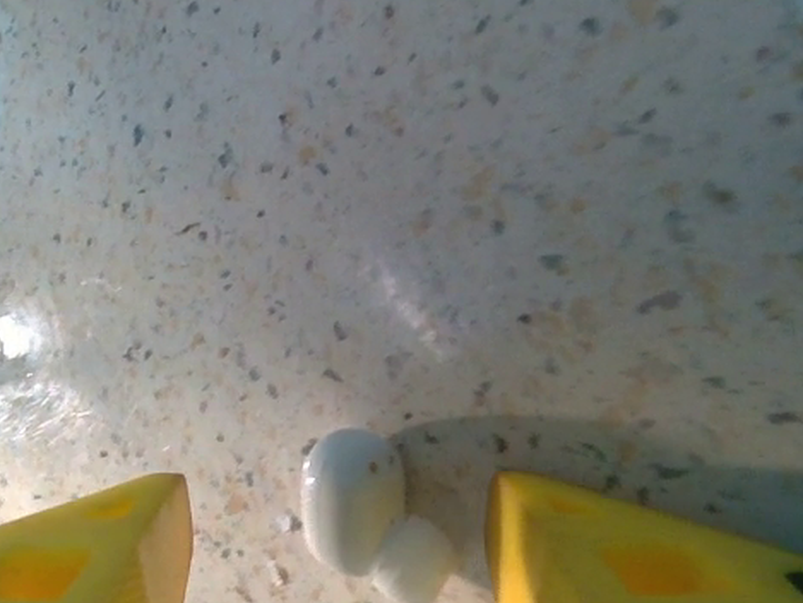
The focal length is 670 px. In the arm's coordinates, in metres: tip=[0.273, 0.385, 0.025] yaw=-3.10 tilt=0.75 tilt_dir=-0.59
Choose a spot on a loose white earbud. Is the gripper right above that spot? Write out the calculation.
Loose white earbud: pixel (360, 499)
Where the gripper would land: (361, 495)
Offset right in the image ~ 0.000 m
Offset up in the image ~ -0.001 m
Image right, in the arm's axes = (cos(yaw), sin(yaw)) = (cos(-3.10), sin(-3.10)) = (-0.999, -0.042)
Image up, in the arm's axes = (-sin(yaw), cos(yaw)) = (0.042, -0.999)
Move = offset right * image right + offset up * image up = 0.000 * (-0.999, -0.042) + (-0.001) * (0.042, -0.999) = (0.000, 0.001) m
New position = tip + move = (0.273, 0.385) + (0.000, 0.001) = (0.273, 0.386) m
Length of the move = sqrt(0.000**2 + 0.001**2) = 0.001 m
Lined up (within 0.02 m)? 0.001 < 0.02, so yes
